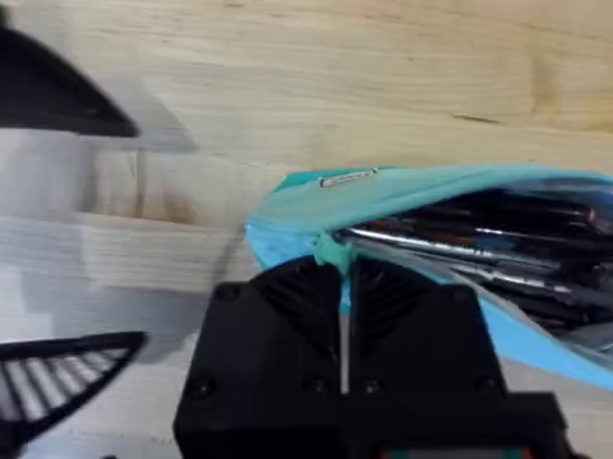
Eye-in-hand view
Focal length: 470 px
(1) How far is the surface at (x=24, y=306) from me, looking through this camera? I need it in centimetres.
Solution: about 31.0 cm
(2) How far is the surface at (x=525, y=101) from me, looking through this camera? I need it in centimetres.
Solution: about 29.2 cm
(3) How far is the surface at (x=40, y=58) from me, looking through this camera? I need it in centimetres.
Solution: about 19.7 cm
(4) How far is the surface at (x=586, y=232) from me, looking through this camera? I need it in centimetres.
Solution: about 25.0 cm
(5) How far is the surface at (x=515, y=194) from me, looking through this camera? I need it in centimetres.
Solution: about 25.2 cm
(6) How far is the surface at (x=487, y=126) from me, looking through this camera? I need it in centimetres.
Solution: about 29.3 cm
